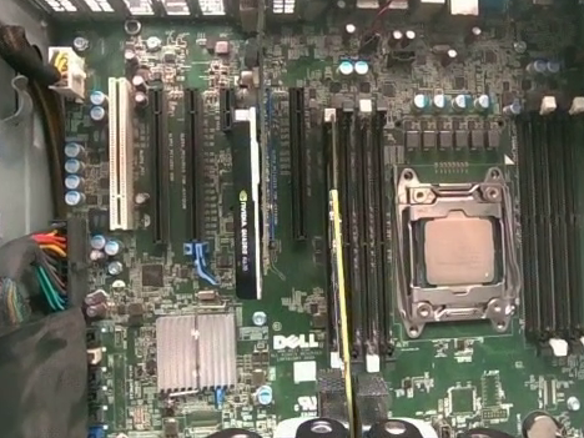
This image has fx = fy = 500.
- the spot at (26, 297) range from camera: 9 in
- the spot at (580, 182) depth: 12 in
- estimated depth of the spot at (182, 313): 12 in
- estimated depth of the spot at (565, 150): 12 in
